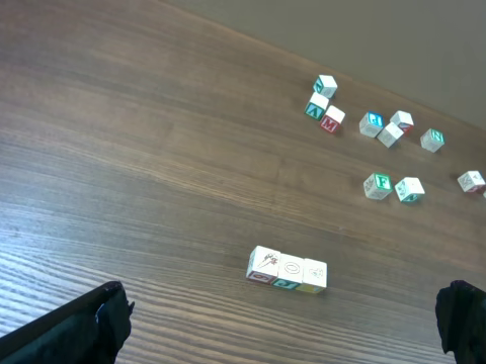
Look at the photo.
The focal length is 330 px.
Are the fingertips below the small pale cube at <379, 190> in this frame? Yes.
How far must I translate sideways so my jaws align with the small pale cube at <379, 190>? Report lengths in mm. 138 millimeters to the right.
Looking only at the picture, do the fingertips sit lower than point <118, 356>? No.
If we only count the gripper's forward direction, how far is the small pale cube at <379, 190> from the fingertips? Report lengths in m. About 0.374 meters.
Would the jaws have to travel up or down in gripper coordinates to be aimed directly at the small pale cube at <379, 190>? Down.
